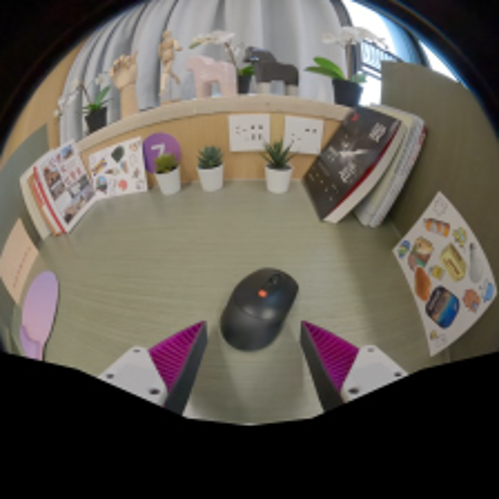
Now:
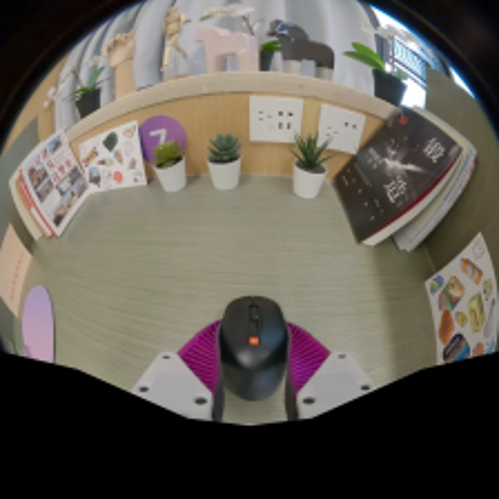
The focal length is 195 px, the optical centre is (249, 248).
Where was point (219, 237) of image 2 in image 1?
[206, 222]
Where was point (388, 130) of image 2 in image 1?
[344, 128]
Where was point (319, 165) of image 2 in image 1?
[285, 164]
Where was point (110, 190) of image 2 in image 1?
[115, 196]
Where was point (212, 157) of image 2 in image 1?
[201, 164]
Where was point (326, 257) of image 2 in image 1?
[292, 231]
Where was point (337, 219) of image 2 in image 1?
[303, 206]
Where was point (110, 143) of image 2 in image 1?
[117, 155]
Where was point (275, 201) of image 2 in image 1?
[251, 197]
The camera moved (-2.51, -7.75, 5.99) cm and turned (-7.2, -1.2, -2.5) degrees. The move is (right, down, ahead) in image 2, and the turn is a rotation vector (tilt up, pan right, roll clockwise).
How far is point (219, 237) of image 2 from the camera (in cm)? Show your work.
Match in image 1: (206, 222)
Lens distortion: small
With the camera's turn undone = (206, 222) rotated by (7.2, 1.2, 2.5) degrees = (211, 195)
Parallax in y = 195 - 237 = -42 px
Pixels from centre = 195 - 248 = -53 px
Depth = (focal length × move down - pixels from centre × move ahead) / parallax = (195 × (-7.75) - (-53) × 5.99) / (-42) = (-1511.25 - (-317.47)) / (-42) = -1193.78 / (-42) = 28.4 cm
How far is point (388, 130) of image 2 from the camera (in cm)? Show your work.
Match in image 1: (344, 128)
Lens distortion: too large to triangulate
Depth by eye ≈ 22.6 cm
